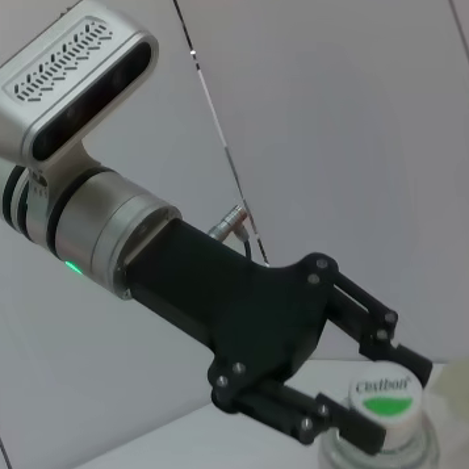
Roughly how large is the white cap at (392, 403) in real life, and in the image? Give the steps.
Actual span ~ 4.0 cm
Opposite edges: (367, 368), (413, 433)
Apparent span = sqrt((413 - 367)**2 + (433 - 368)**2) = 80 px
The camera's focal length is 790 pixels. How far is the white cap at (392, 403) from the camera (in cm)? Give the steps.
Depth = focal length * actual span / apparent span = 790 * 4.0 / 80 = 39.5 cm
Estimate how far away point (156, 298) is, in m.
0.422
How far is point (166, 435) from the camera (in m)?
0.914
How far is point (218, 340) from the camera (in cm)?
40.4
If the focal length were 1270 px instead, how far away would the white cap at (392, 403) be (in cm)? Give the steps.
Depth = focal length * actual span / apparent span = 1270 * 4.0 / 80 = 63.5 cm
